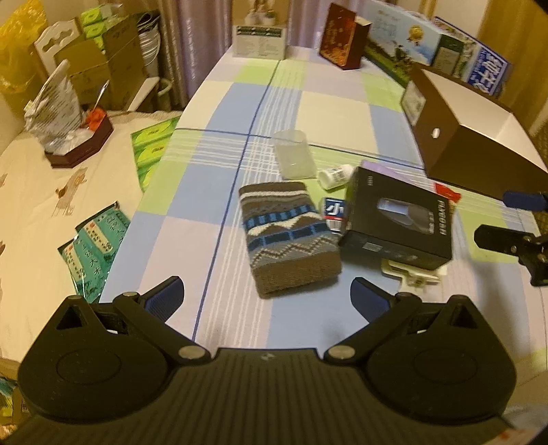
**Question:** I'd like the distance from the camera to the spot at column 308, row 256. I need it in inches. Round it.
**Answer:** 10 in

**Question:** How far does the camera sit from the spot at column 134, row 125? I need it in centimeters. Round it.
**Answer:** 82 cm

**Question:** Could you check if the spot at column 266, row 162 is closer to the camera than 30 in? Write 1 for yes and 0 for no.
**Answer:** 1

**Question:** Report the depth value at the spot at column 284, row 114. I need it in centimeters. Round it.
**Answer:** 44 cm

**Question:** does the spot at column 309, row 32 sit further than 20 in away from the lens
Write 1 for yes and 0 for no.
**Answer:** 1

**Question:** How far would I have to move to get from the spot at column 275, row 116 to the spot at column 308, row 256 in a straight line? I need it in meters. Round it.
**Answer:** 0.29 m

